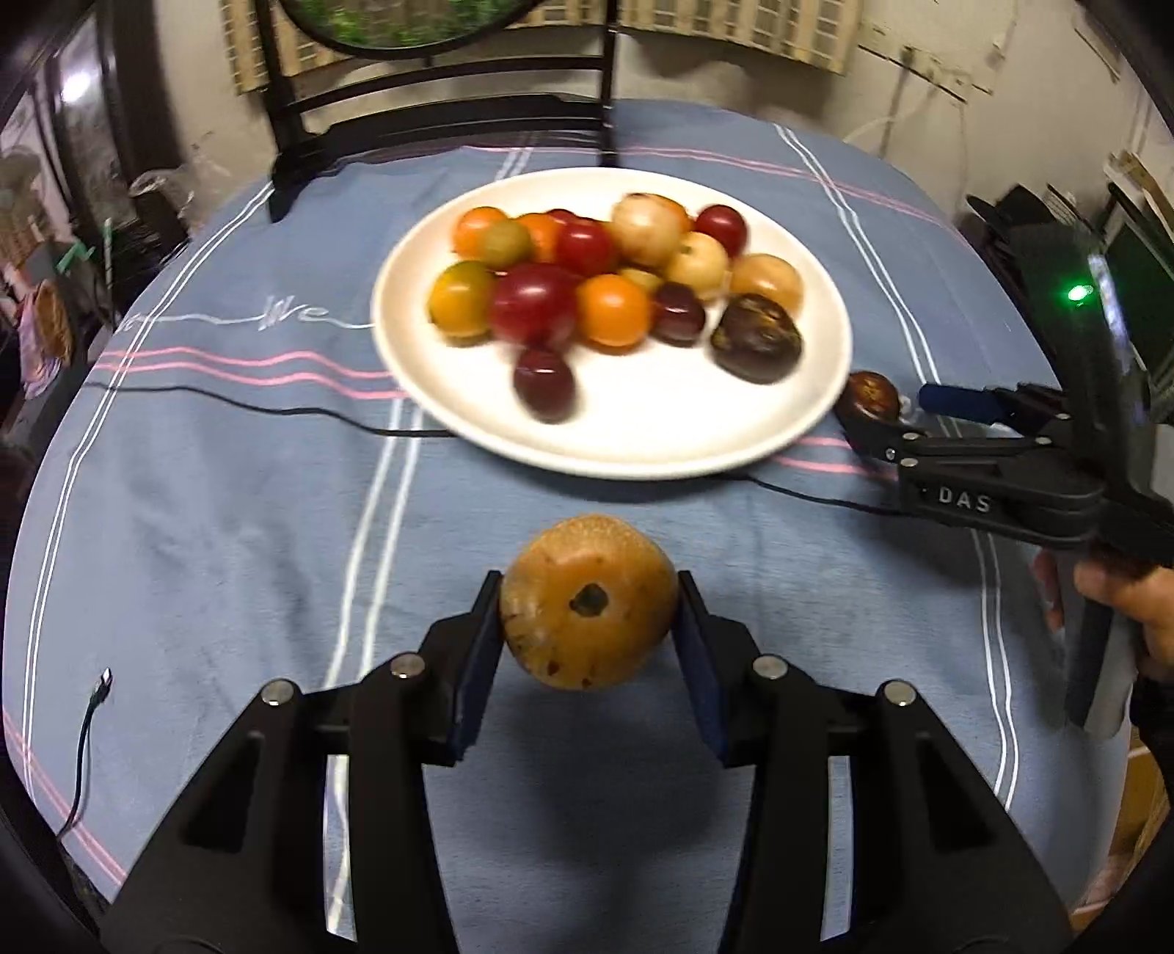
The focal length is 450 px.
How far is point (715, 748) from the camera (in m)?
0.069
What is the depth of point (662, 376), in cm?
21.4
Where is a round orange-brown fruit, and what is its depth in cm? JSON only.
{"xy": [588, 597], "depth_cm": 10.1}
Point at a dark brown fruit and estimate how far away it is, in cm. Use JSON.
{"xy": [756, 339], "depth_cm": 19.7}
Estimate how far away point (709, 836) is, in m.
0.118
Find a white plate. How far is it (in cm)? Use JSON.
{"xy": [658, 412], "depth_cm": 20.3}
